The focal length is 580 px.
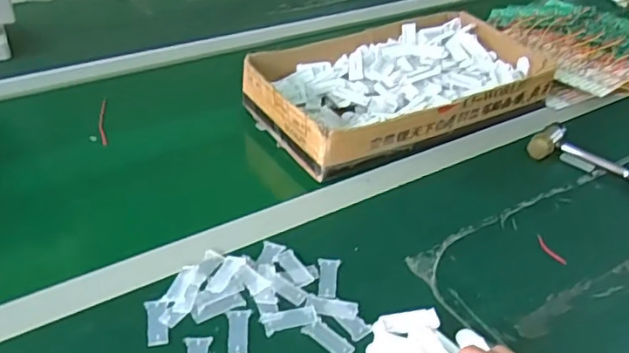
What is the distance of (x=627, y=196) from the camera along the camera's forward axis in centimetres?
70.5

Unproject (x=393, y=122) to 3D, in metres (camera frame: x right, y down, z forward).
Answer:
(0.097, -0.066, 0.707)

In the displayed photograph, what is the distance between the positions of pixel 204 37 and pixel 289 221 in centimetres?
56.5

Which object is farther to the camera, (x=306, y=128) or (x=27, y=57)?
(x=27, y=57)

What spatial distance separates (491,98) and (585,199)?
18.4 centimetres

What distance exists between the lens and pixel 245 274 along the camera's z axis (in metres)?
0.559

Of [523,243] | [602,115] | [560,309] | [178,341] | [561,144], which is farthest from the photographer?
[602,115]

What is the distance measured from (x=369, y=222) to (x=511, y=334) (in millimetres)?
190

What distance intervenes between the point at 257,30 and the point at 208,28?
10.1cm

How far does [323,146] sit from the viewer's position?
67.5 centimetres

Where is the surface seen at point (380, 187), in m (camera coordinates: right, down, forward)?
(0.080, 0.014, 0.693)

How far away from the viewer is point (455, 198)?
684 mm

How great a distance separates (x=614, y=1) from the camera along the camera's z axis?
130.3 centimetres

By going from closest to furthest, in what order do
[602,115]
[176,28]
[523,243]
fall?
[523,243] → [602,115] → [176,28]

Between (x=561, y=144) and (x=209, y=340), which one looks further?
(x=561, y=144)

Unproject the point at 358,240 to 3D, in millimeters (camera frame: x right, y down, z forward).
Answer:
(48, 69, 617)

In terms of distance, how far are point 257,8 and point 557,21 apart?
558 mm

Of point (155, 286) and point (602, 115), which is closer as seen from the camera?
point (155, 286)

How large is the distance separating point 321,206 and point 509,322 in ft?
0.782

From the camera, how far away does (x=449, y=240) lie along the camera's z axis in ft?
2.036

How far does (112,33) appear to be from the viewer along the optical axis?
3.422ft

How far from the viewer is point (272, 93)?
0.738 metres

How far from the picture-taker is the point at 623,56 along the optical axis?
932 millimetres
